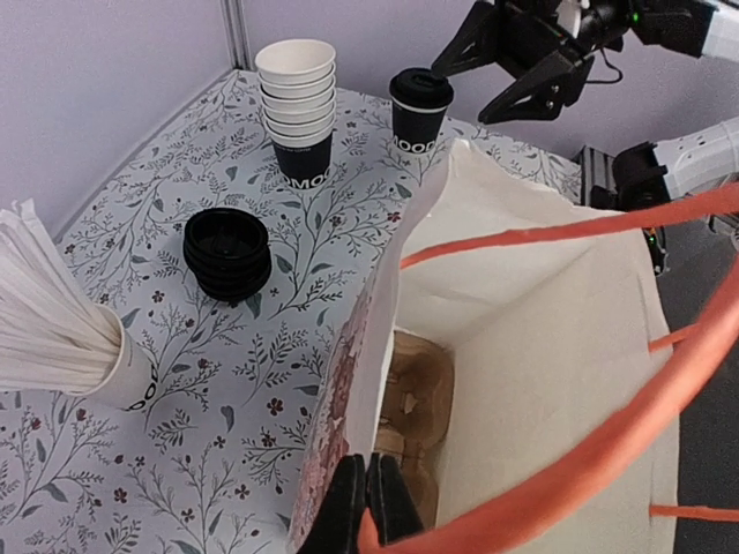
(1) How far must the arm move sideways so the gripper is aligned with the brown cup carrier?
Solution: right: 43 mm
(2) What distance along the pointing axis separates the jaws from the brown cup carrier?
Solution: 178 mm
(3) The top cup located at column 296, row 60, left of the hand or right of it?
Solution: left
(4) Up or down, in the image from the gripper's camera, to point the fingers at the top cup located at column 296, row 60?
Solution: up
